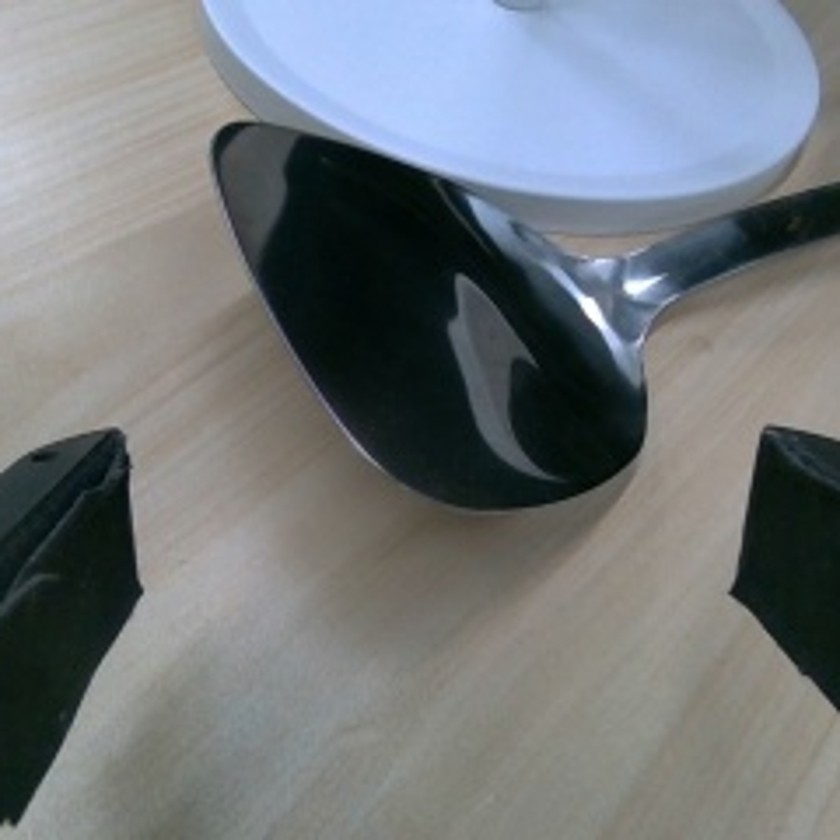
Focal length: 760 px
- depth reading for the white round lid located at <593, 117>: 22.3 cm
